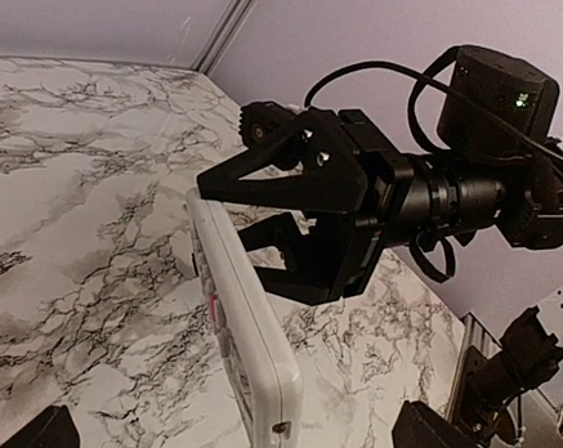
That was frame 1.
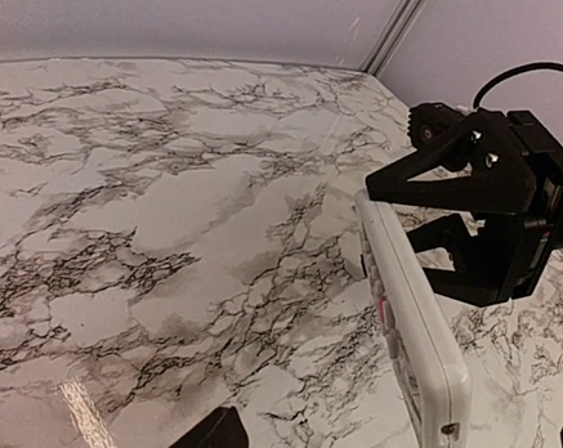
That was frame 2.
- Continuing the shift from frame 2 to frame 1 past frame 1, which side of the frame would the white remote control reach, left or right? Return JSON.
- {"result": "left"}
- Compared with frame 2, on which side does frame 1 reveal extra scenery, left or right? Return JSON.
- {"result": "right"}
